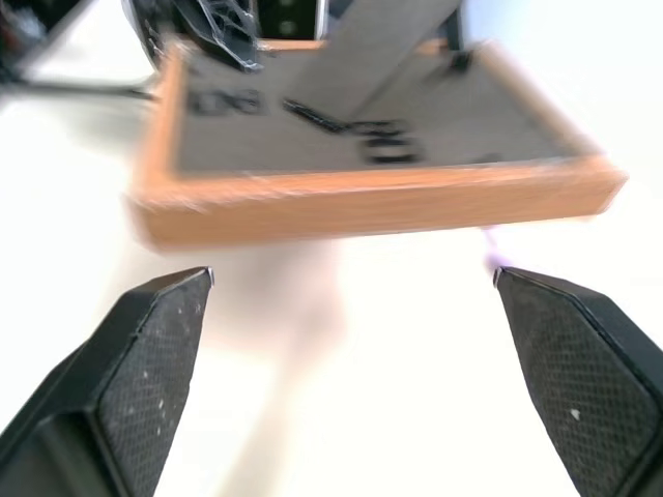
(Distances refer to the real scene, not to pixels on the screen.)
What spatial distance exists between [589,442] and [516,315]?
3.0 cm

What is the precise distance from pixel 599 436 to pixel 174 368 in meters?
0.074

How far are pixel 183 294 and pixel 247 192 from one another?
4.0cm

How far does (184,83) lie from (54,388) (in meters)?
0.135

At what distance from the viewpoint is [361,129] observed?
0.144m

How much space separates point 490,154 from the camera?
0.451ft

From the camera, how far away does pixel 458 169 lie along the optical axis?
129mm

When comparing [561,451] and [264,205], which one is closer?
[561,451]

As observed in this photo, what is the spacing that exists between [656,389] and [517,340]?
3.6cm

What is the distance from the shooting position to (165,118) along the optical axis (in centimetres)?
14.1

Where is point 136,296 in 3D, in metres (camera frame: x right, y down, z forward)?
(-0.034, 0.009, 0.072)

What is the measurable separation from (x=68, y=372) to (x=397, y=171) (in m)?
0.099

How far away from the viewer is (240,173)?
12.0cm

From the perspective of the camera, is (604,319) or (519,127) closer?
(604,319)

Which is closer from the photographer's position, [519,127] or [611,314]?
[611,314]

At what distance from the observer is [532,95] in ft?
0.570

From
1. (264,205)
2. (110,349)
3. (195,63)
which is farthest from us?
(195,63)

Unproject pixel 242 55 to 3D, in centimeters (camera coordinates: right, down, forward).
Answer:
(-3.6, -8.3, 17.4)

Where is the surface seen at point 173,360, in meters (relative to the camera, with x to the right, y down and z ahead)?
(-0.029, 0.021, 0.077)

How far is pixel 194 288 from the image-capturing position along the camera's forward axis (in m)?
0.090

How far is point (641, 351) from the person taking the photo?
60 millimetres

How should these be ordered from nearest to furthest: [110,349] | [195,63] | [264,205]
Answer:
[110,349]
[264,205]
[195,63]

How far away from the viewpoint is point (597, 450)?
0.213ft
